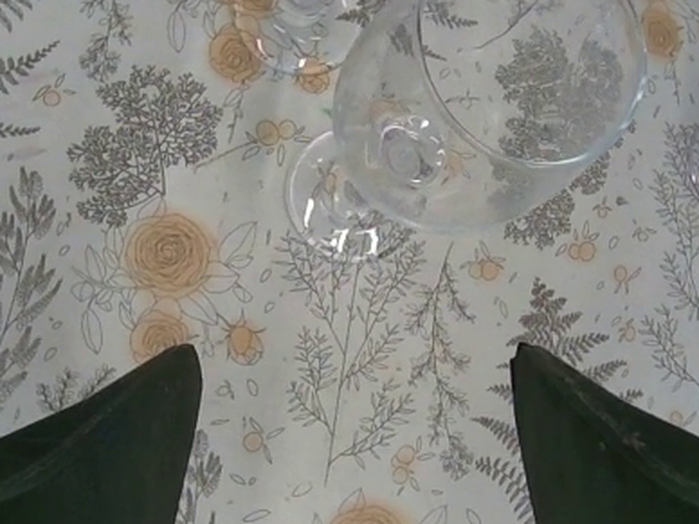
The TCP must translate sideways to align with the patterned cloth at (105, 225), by 11.9 centimetres left.
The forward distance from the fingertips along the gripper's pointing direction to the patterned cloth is 14.7 centimetres.
